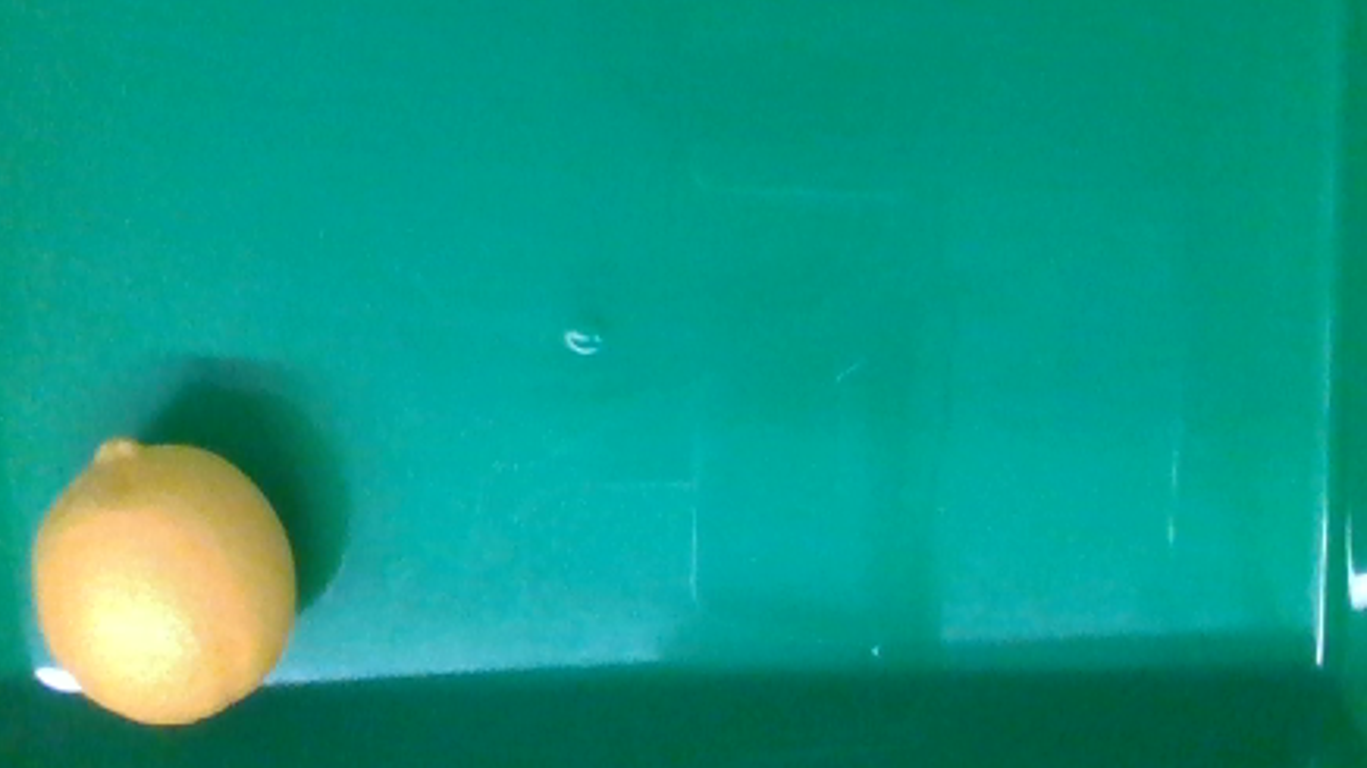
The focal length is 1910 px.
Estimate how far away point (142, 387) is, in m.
0.453
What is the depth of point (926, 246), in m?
0.442
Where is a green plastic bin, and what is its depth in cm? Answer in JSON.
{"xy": [910, 170], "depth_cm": 43.9}
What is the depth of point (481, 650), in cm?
46.1
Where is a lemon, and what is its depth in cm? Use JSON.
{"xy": [158, 562], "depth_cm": 40.3}
